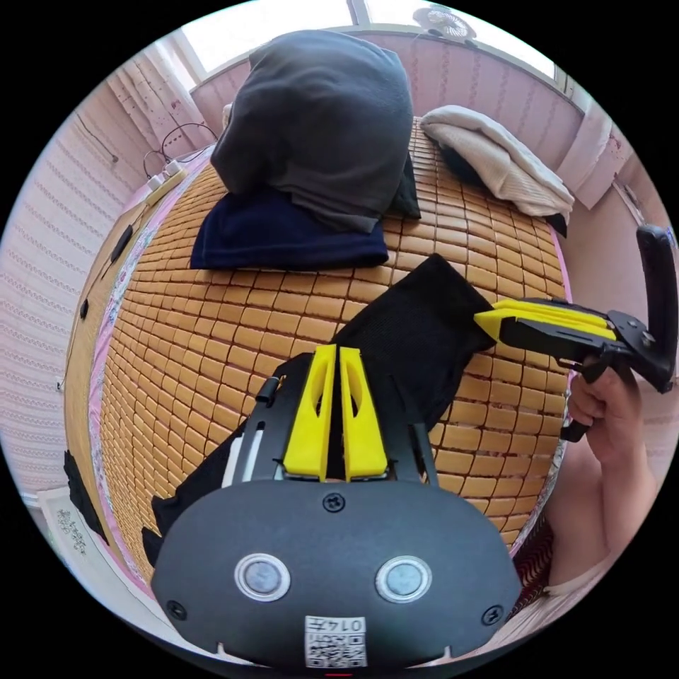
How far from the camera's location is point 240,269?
8.75 inches

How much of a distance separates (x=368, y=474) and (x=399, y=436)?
0.063 feet

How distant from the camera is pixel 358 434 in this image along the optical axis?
7.2 cm

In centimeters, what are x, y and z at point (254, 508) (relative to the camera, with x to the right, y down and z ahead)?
(-2.5, 4.6, 4.2)

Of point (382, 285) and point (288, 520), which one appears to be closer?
point (288, 520)

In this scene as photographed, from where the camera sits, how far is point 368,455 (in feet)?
0.210

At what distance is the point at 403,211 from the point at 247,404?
27.8 centimetres

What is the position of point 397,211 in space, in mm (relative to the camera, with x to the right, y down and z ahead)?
(66, -164, 205)

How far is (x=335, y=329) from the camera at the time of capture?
189 mm

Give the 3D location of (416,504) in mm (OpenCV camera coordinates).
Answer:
(21, 45, 44)

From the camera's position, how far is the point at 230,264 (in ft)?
0.688

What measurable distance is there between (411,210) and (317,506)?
273 mm

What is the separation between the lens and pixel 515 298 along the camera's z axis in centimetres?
16.5

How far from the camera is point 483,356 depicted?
160 millimetres

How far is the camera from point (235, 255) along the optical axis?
207 mm

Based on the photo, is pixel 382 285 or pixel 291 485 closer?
pixel 291 485

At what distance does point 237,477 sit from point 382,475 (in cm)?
5.1

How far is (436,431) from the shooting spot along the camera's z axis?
15.5 cm

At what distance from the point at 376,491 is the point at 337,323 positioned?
0.512 feet
